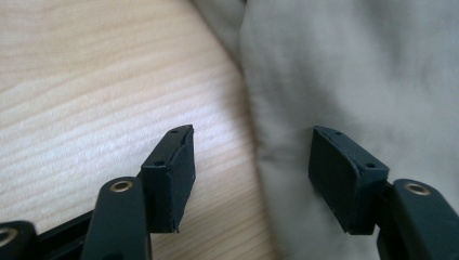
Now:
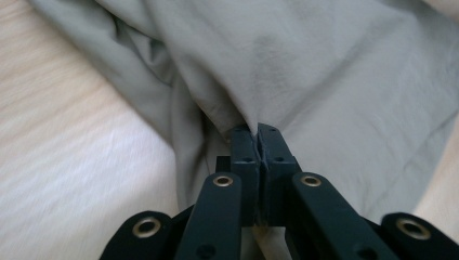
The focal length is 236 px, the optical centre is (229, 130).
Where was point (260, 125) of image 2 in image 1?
moved
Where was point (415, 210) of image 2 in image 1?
out of view
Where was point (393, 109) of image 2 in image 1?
out of view
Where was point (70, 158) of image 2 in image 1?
[195, 102]
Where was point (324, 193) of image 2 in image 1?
on the gripper
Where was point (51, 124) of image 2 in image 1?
[179, 68]
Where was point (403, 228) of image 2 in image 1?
on the gripper
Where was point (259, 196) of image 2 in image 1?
moved
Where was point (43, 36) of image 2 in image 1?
out of view
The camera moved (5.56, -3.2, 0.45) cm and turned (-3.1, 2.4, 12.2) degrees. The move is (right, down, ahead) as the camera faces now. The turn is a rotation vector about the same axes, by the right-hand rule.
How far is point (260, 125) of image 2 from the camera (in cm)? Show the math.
Match in image 1: it moved, so can't triangulate
Depth ≈ 11.9 cm
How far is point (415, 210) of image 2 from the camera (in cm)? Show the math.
Match in image 1: out of view, so can't triangulate
Depth ≈ 12.8 cm
